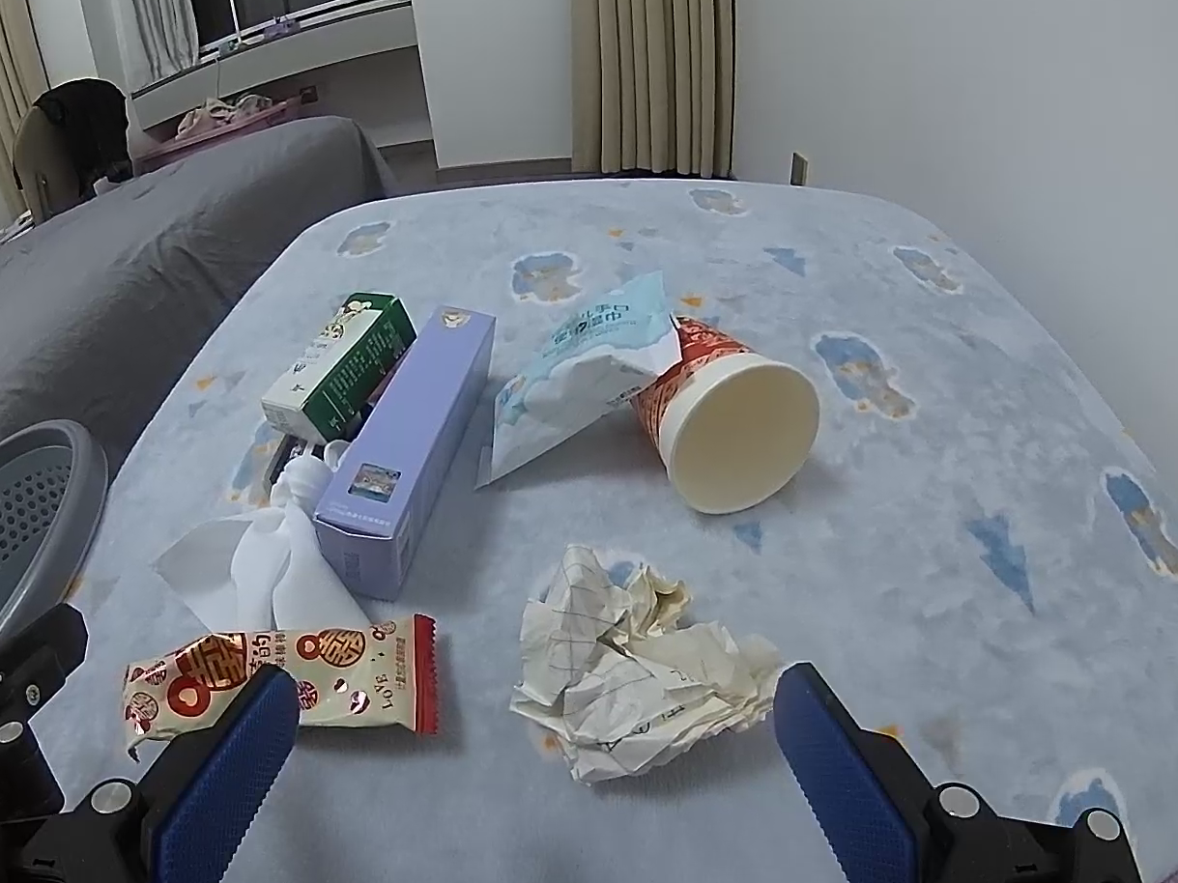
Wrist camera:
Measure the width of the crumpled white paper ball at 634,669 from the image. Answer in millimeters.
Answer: The crumpled white paper ball at 634,669: about 67 mm.
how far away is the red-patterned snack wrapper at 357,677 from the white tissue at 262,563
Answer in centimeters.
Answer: Approximately 7 cm.
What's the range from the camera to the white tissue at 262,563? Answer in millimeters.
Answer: I'd estimate 219 mm.
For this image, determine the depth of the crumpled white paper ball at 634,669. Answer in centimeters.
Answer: It's about 17 cm away.
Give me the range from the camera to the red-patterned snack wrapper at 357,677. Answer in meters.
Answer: Looks like 0.19 m.
